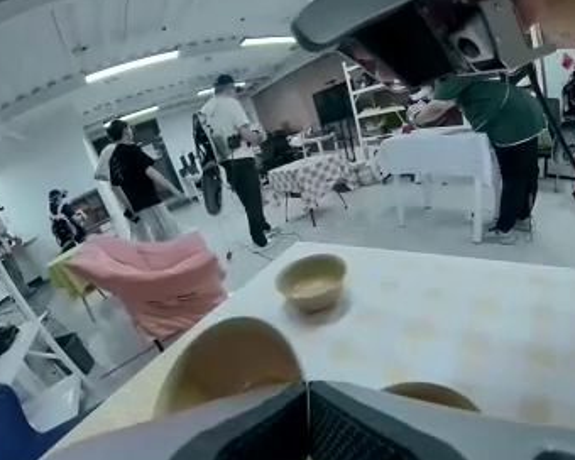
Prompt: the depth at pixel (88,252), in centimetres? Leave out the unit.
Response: 121.8

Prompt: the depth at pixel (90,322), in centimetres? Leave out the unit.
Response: 221.9

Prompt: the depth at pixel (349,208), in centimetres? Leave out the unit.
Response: 306.6

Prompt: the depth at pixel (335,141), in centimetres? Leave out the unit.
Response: 548.1

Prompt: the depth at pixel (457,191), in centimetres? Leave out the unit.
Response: 263.0

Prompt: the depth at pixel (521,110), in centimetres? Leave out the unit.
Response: 110.9

